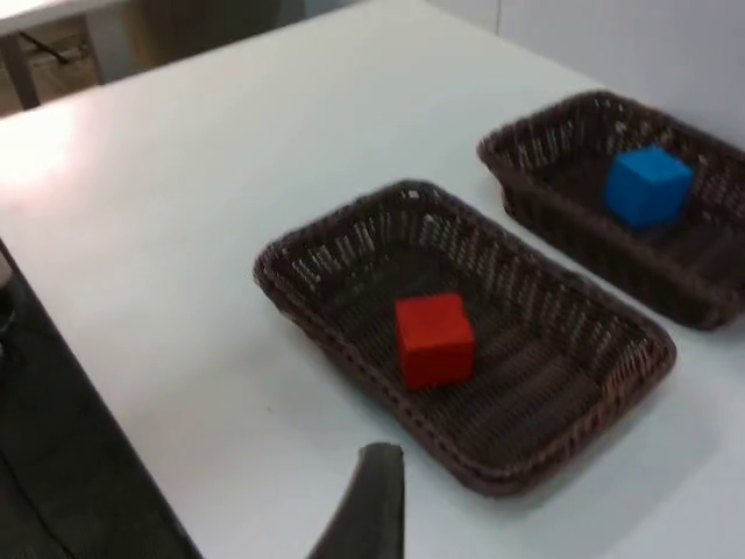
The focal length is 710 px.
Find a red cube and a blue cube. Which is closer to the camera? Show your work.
Red cube: at (435, 332), depth ≈ 50.7 cm
Blue cube: at (647, 186), depth ≈ 62.2 cm
Compare the depths: 50.7 < 62.2
Answer: red cube
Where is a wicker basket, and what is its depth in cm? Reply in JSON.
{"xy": [567, 358], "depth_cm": 55.2}
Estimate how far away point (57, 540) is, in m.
1.27
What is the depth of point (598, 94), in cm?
73.2
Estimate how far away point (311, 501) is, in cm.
48.1
